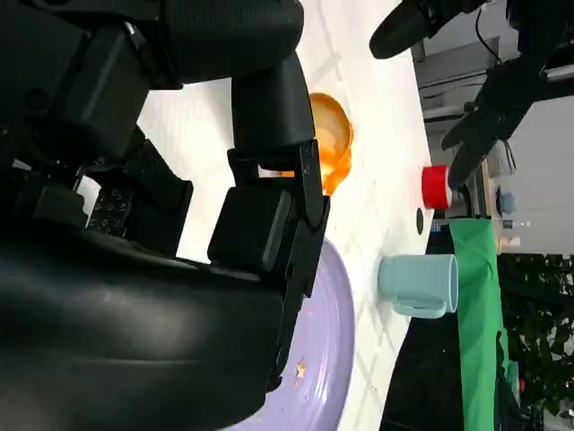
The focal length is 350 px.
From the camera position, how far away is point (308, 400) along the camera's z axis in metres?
0.31

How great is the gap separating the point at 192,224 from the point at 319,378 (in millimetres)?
200

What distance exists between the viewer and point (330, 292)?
0.34m

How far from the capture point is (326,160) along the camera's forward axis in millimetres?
293

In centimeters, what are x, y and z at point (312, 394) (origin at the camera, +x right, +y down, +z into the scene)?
(2.3, 15.8, 31.3)

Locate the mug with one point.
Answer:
(421,285)

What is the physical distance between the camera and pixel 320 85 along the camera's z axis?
365mm

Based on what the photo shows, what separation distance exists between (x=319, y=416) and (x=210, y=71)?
1.044 ft

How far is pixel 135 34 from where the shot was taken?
7.4cm

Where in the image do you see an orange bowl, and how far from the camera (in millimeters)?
(331, 135), 298 millimeters

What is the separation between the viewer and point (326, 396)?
1.068 feet

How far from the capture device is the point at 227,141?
24.1 cm

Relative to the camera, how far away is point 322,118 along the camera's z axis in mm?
297

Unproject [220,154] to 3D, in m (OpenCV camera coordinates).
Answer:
(-0.045, -0.043, 0.235)
